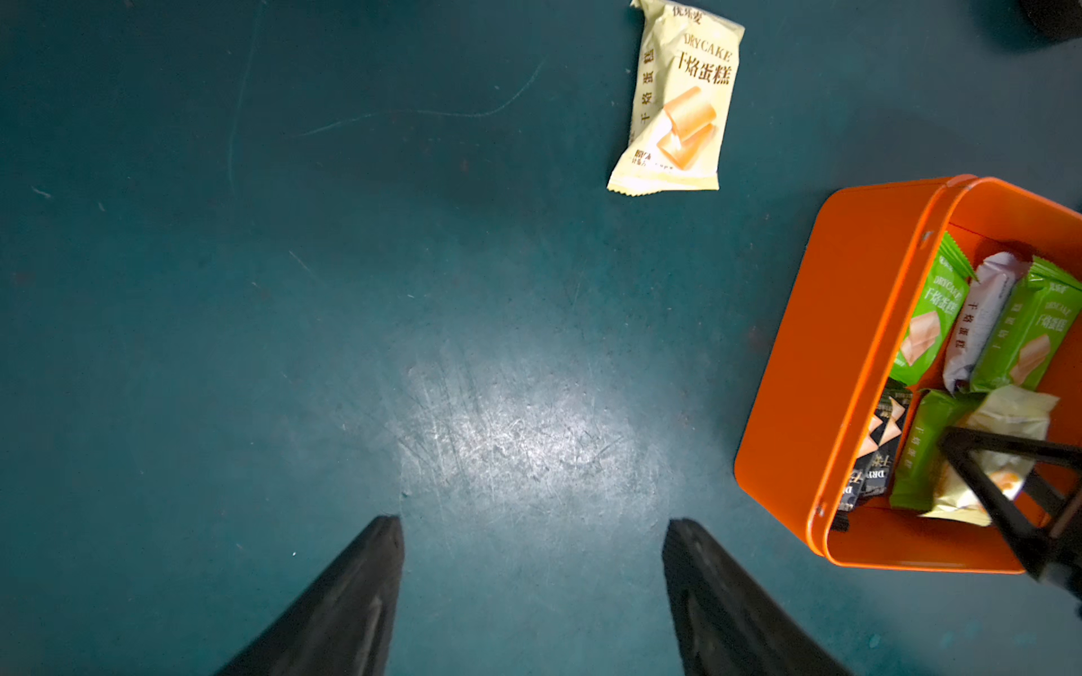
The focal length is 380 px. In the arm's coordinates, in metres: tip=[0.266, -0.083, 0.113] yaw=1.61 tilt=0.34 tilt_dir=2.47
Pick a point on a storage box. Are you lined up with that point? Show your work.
Storage box: pixel (881, 226)
Spot straight below the gripper: (491, 391)
Offset right in the picture ~ 0.181 m
Offset up in the picture ~ 0.076 m
Picture right, in the arm's axes = (cos(yaw), sin(yaw)) = (cos(1.61), sin(1.61)) = (-0.039, 0.999)
Picture up, in the arm's axes = (-sin(yaw), cos(yaw)) = (-0.999, -0.039)
Move = offset right * picture right + offset up * picture up = 0.181 * (-0.039, 0.999) + 0.076 * (-0.999, -0.039) = (-0.083, 0.178) m
Goal = tip + move = (0.266, -0.083) + (-0.083, 0.178) = (0.183, 0.095) m
Length of the move = sqrt((-0.083)**2 + 0.178**2) = 0.196 m
Lined up (within 0.02 m)? 0.196 >= 0.02, so no
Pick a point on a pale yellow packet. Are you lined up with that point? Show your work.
Pale yellow packet: pixel (689, 54)
Spot straight below the gripper: (491, 391)
Offset right in the picture ~ 0.087 m
Offset up in the picture ~ 0.143 m
Picture right, in the arm's axes = (cos(yaw), sin(yaw)) = (cos(1.61), sin(1.61)) = (-0.039, 0.999)
Picture up, in the arm's axes = (-sin(yaw), cos(yaw)) = (-0.999, -0.039)
Move = offset right * picture right + offset up * picture up = 0.087 * (-0.039, 0.999) + 0.143 * (-0.999, -0.039) = (-0.146, 0.081) m
Goal = tip + move = (0.266, -0.083) + (-0.146, 0.081) = (0.120, -0.002) m
Length of the move = sqrt((-0.146)**2 + 0.081**2) = 0.167 m
Lined up (within 0.02 m)? 0.167 >= 0.02, so no
